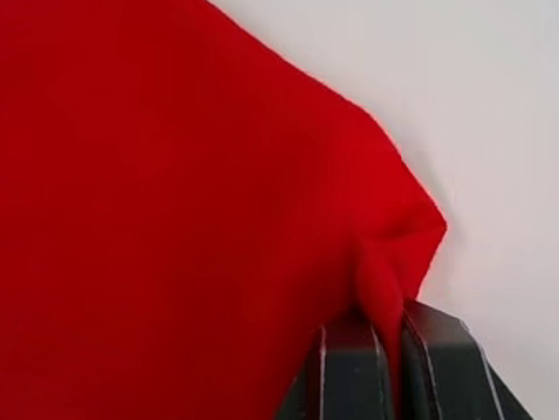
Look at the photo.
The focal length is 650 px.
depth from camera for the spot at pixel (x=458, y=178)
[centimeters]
10.9 centimetres
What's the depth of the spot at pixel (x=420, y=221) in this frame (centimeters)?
10.7 centimetres
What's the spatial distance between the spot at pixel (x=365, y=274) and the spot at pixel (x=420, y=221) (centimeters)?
1.8 centimetres
